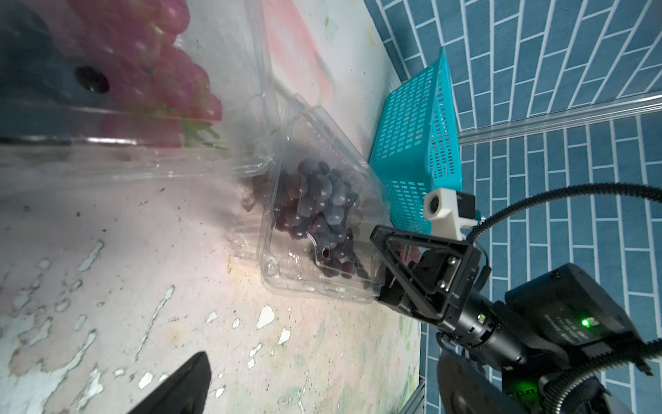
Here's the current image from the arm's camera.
Operator: Find the gripper-frame vertical offset from the pointing axis to the red-grape container @ [143, 161].
a: down: 54 millimeters
b: up: 54 millimeters
Robot: b
Operator: In gripper-forward terms, how far away is the red-grape container @ [143, 161] from the tips?
a: 41 millimeters
b: 114 millimeters
c: 57 millimeters
d: 81 millimeters
Robot: d
Operator: gripper to the red-grape container @ [143, 161]: go left or go right?
a: right
b: left
Robot: b
